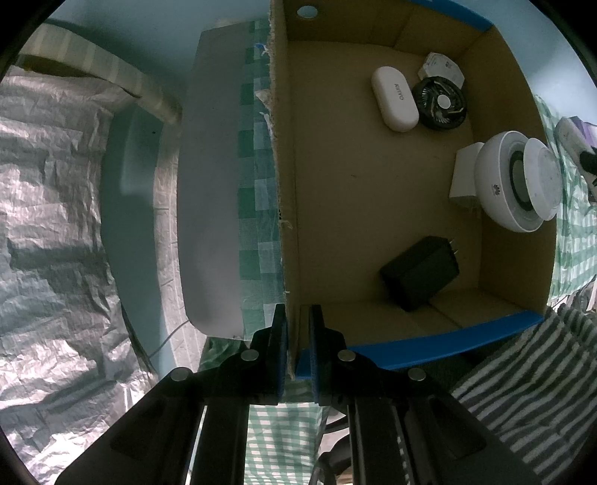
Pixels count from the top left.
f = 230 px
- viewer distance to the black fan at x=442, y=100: 15.6 centimetres
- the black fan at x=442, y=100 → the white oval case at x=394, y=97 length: 5.7 centimetres
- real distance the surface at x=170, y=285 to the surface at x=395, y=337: 60.7 centimetres
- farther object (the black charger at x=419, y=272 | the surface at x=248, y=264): The surface at x=248, y=264
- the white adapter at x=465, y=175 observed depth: 16.7 centimetres
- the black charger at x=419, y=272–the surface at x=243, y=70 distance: 27.1 centimetres
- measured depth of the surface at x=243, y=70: 19.2 centimetres
